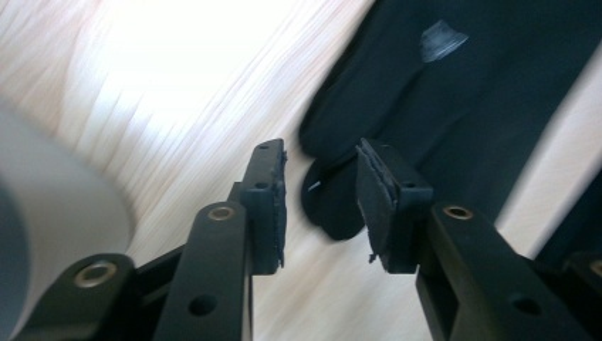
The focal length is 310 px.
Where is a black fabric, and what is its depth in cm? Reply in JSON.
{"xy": [460, 110], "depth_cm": 14.8}
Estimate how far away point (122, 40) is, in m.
0.16
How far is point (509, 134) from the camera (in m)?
0.15
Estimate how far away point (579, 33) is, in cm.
15.3
